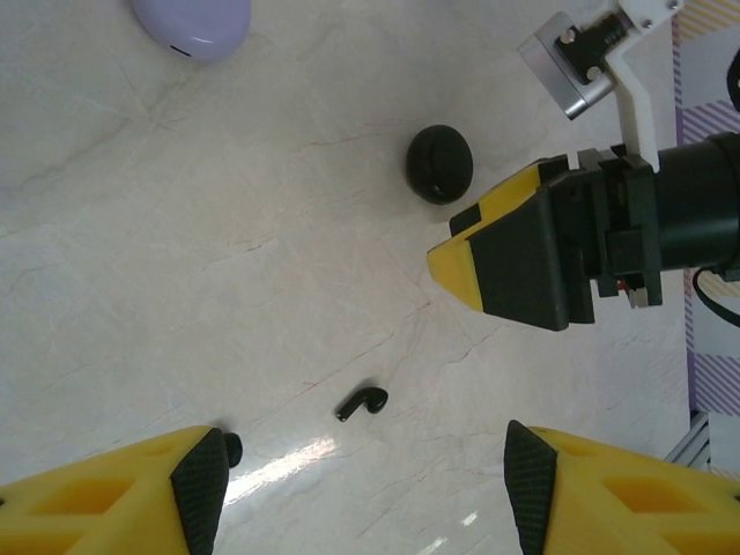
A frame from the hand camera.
Q1. How far from the camera would you say the surface at (x=59, y=68) is? A rough figure will do.
A1. 17 cm

Q2. How far from the camera would you say the surface at (x=269, y=222) is? A rough figure will do.
A2. 23 cm

Q3. How far from the camera would you say the surface at (x=81, y=149) is? A rough figure will do.
A3. 18 cm

Q4. How far from the camera would you say the surface at (x=154, y=505) is? A rough figure will do.
A4. 6 cm

Q5. How far from the camera would you say the surface at (x=193, y=409) is? A rough figure will do.
A5. 21 cm

Q6. How far from the camera would you say the surface at (x=626, y=387) is? A rough figure will do.
A6. 49 cm

